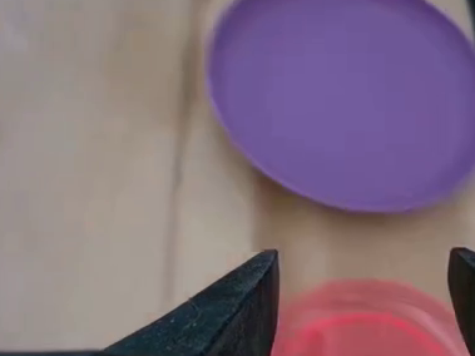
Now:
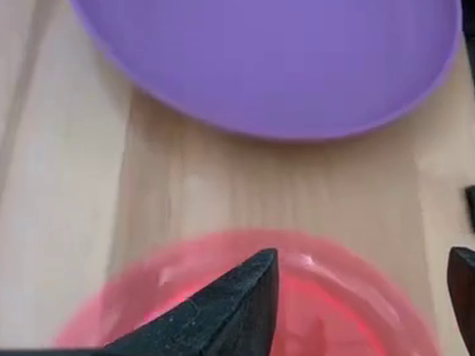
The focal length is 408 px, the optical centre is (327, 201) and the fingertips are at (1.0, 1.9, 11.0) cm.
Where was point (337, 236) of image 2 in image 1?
[410, 282]
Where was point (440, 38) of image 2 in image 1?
out of view
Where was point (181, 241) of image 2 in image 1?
[295, 291]
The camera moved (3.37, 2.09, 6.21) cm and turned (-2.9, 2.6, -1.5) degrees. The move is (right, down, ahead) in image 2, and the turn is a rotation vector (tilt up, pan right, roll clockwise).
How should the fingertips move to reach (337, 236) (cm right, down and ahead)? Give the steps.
Match in image 1: (410, 282)
Lens distortion: small
Corrected for the turn = (410, 282) rotated by (2.9, -2.6, 1.5) degrees = (388, 262)
Shift in x = 388 - 337 = 51 px
Pixels from centre = 388 - 327 = 61 px
Depth = (focal length * move right - pixels from centre * move ahead) / shift = (408 * 3.37 - 61 * 6.21) / 51 = (1374.96 - 378.81) / 51 = 996.15 / 51 = 19.5 cm
Right of the camera = (x - centre x) * depth / focal length = (337 - 327) * 19.5 / 408 = 0.5 cm
Down from the camera = (y - centre y) * depth / focal length = (236 - 201) * 19.5 / 408 = 1.7 cm
Offset = (right, down, depth) - fingertips = (0.5, 1.7, 19.5) - (1.0, 1.9, 11.0) = (-0.5, -0.2, 8.5) cm
Between the fingers? no
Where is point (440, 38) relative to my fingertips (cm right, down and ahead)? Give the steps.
Match in image 1: out of view, so can't triangulate
Estimated depth ~ 22.0 cm
Right of the camera = (x - centre x) * depth / focal length = (440 - 327) * 22.0 / 408 = 6.1 cm
Down from the camera = (y - centre y) * depth / focal length = (38 - 201) * 22.0 / 408 = -8.8 cm
Offset = (right, down, depth) - fingertips = (6.1, -8.8, 22.0) - (1.0, 1.9, 11.0) = (5.1, -10.7, 11.0) cm
Between the fingers? no
